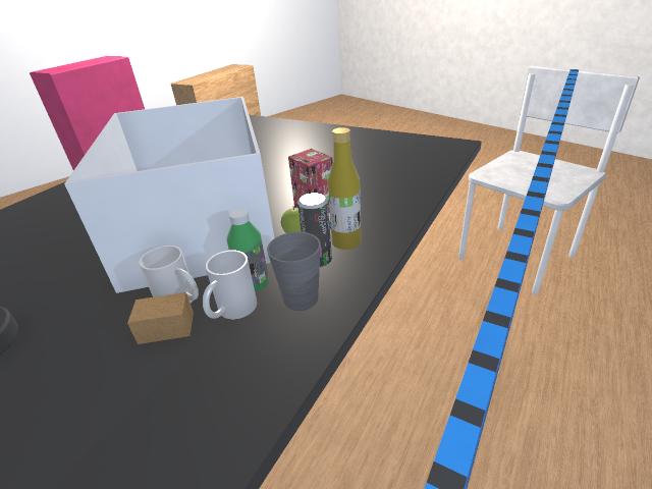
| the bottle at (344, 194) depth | 0.732m |
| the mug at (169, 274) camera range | 0.648m |
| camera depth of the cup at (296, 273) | 0.609m |
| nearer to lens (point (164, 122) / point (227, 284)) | Point (227, 284) |
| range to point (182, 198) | 0.670m |
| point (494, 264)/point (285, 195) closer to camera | Point (285, 195) |
